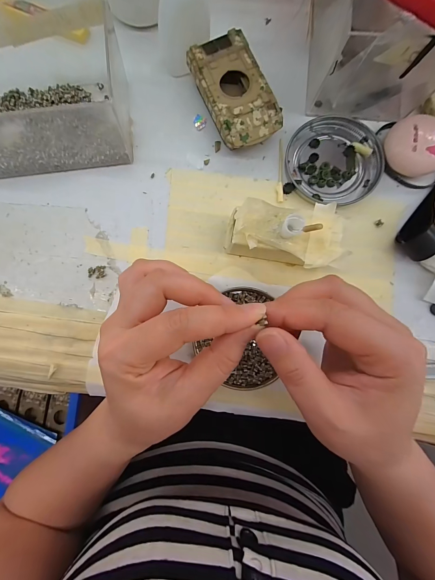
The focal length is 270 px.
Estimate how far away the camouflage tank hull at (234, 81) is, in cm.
23.2
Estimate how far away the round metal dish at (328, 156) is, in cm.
23.0
